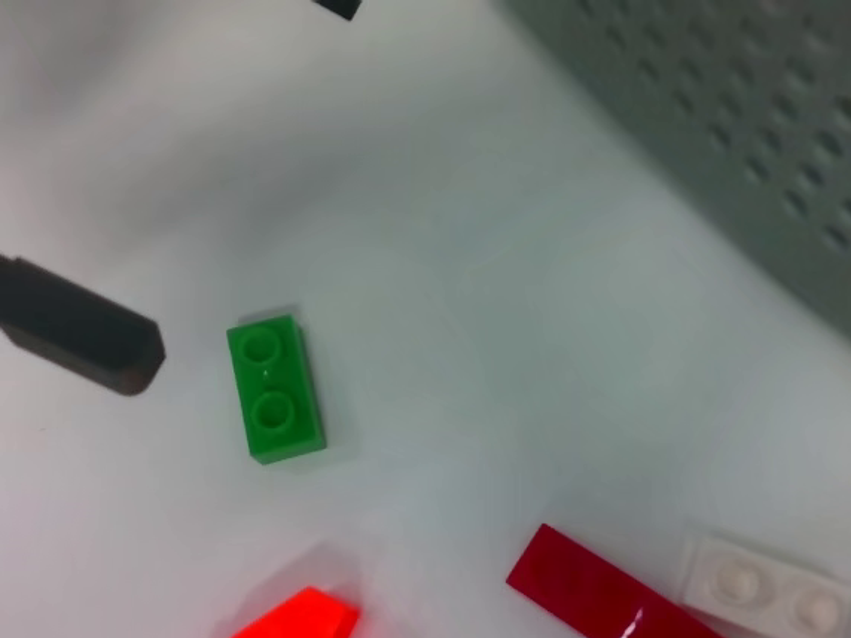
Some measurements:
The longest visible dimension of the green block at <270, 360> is 0.032 m.
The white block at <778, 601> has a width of 0.015 m.
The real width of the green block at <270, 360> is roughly 0.016 m.
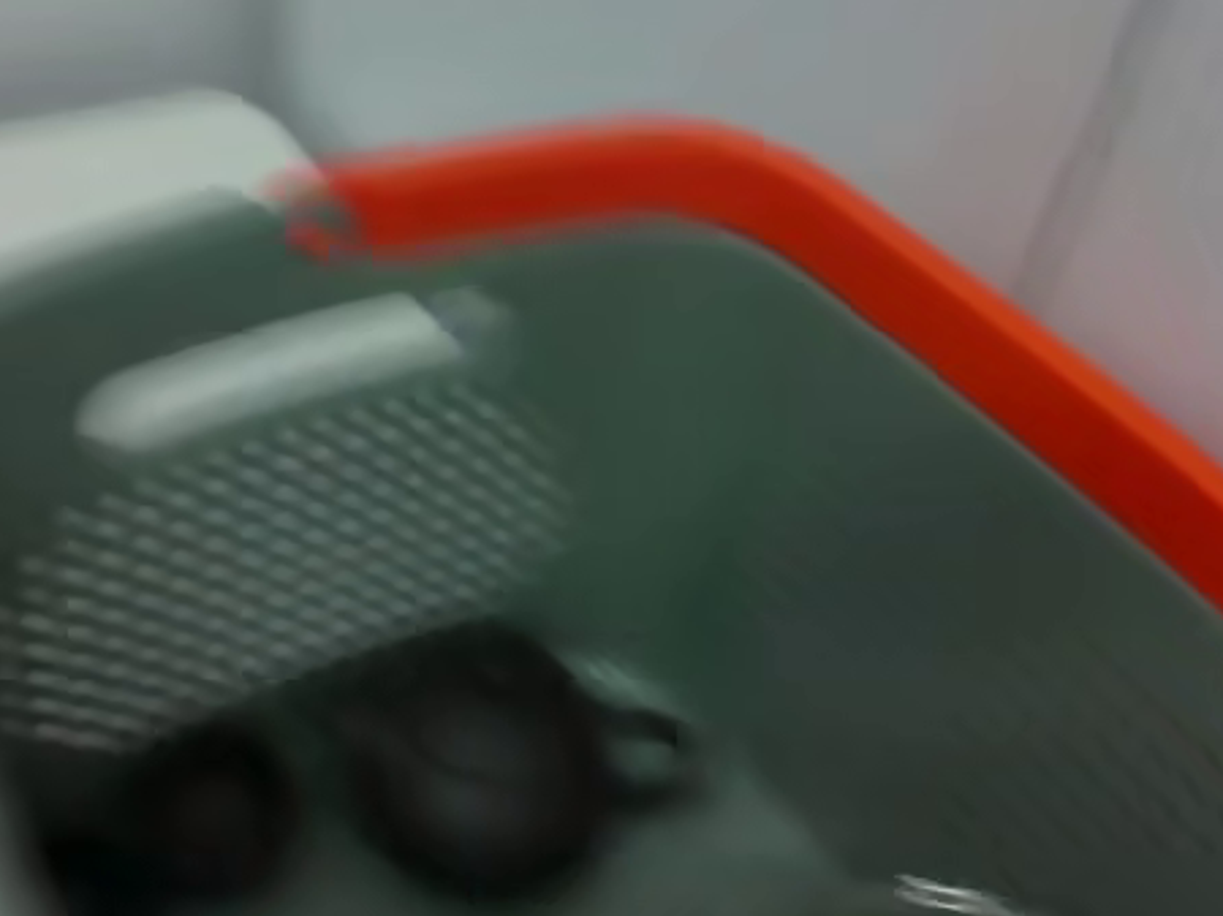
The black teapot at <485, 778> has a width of 0.077 m.
